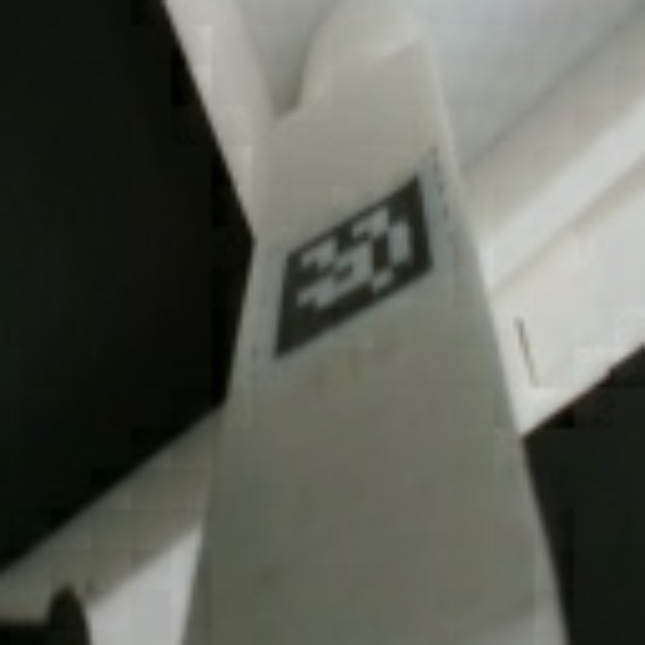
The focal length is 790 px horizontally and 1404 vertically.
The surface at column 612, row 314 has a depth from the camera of 6.7 inches.
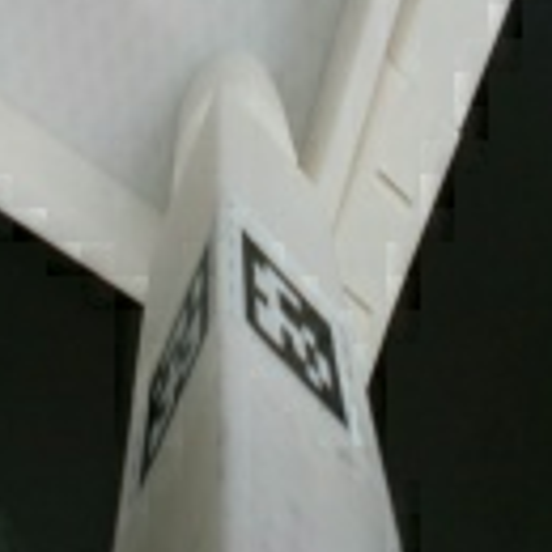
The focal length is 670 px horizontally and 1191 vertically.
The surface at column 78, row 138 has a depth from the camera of 7.6 inches.
